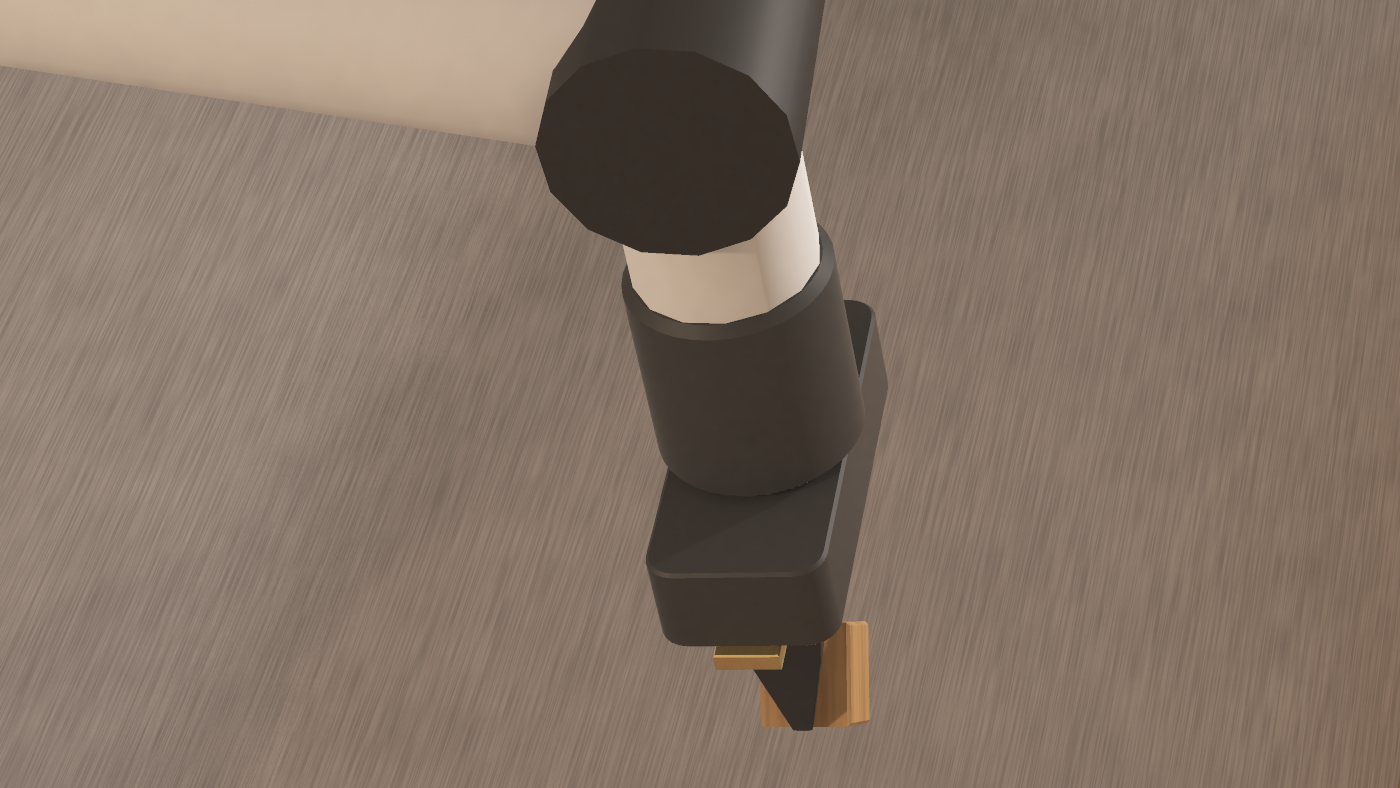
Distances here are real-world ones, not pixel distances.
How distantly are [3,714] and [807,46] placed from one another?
0.588m

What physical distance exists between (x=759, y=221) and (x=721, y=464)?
99mm

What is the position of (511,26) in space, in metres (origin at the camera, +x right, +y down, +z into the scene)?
(-0.051, -0.099, 1.198)

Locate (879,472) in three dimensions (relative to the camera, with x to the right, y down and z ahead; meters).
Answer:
(0.072, 0.031, 1.776)

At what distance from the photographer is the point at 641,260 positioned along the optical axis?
124.6 cm

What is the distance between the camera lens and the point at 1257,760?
5.433 feet

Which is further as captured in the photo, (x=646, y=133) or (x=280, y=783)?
(x=280, y=783)

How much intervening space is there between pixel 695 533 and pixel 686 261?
9.0 cm

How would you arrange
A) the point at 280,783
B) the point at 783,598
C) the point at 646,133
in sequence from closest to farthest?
1. the point at 646,133
2. the point at 783,598
3. the point at 280,783

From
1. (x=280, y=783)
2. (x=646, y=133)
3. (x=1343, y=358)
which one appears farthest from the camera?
(x=1343, y=358)

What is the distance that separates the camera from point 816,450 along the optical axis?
128.1cm

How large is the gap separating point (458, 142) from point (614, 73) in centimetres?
76.2

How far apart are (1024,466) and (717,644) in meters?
0.510

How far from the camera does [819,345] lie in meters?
1.263

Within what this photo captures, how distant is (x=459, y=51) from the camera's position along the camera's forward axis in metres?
1.198

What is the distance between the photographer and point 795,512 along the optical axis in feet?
4.203

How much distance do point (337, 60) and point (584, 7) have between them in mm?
69

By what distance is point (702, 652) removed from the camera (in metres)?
1.700

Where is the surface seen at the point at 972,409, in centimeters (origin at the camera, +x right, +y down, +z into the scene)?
(11.1, 0.6, 180.4)

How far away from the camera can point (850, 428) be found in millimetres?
1290

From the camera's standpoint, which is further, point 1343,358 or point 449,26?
point 1343,358

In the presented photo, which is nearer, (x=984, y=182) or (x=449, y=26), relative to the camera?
(x=449, y=26)

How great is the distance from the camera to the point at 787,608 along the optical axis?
1.271 metres
